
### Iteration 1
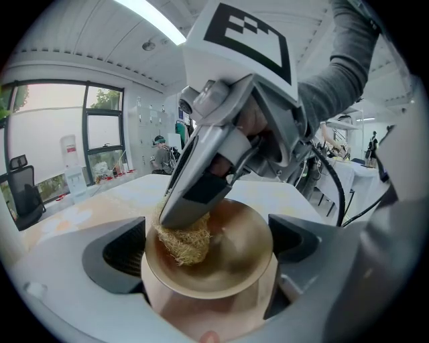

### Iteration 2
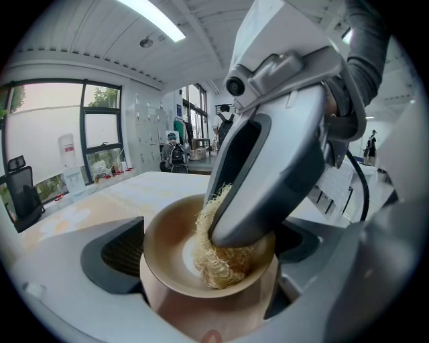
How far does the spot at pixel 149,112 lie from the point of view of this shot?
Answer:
1.88 metres
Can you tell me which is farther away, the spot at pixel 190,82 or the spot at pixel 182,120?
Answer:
The spot at pixel 182,120
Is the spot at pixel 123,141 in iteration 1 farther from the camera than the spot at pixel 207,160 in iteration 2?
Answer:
No
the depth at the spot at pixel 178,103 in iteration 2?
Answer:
3.45 metres
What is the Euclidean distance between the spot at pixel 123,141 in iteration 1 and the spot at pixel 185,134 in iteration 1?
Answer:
1.97 metres
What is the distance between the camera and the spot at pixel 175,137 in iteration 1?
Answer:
2.79 metres
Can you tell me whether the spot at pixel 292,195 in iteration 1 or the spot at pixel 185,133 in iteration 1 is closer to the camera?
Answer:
The spot at pixel 292,195 in iteration 1
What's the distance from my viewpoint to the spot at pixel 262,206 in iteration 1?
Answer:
0.19 metres
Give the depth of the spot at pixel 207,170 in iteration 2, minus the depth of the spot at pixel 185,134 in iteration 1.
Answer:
-0.72 metres
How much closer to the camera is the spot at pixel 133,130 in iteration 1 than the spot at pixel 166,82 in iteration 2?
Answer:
0.63 metres
